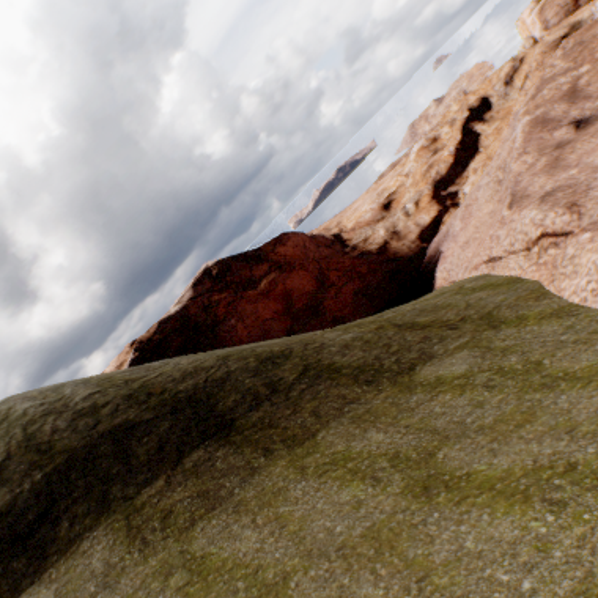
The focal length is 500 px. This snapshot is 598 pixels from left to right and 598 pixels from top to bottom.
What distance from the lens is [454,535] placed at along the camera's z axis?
19.9 ft

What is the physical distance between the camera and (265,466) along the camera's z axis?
33.4 feet

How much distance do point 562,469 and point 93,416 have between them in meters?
11.2

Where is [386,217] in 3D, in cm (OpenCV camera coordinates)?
(715, -669, 4567)

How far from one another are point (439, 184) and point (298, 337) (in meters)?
25.2

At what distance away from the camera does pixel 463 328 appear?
1399 centimetres

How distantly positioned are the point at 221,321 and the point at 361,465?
737 inches

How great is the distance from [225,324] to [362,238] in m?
18.6

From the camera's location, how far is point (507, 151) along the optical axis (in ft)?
87.4

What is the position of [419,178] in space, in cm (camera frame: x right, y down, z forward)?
(943, -953, 4398)

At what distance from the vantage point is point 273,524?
8172 millimetres

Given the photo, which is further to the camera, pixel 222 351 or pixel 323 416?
pixel 222 351

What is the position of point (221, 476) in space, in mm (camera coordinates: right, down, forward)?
(-1671, 3764, 10191)

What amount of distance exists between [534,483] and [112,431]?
9.81 metres

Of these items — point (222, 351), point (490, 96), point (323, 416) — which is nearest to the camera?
point (323, 416)

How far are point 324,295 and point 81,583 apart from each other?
77.3 ft

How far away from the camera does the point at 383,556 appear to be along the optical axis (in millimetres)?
6265

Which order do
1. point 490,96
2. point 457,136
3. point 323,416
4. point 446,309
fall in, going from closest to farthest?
point 323,416 < point 446,309 < point 457,136 < point 490,96

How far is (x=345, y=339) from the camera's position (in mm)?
15336

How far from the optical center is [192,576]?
24.8 ft

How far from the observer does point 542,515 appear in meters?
5.69

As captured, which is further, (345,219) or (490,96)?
(345,219)

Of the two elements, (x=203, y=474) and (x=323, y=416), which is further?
(x=323, y=416)
